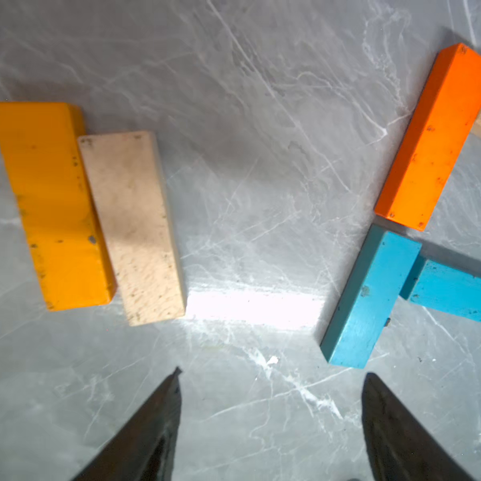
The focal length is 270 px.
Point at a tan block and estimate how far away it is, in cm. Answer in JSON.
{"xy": [133, 225], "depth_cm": 12.8}
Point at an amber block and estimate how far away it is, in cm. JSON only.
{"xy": [52, 204], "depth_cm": 11.8}
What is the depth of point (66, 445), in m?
0.170
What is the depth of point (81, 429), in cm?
16.9
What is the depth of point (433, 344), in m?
0.214
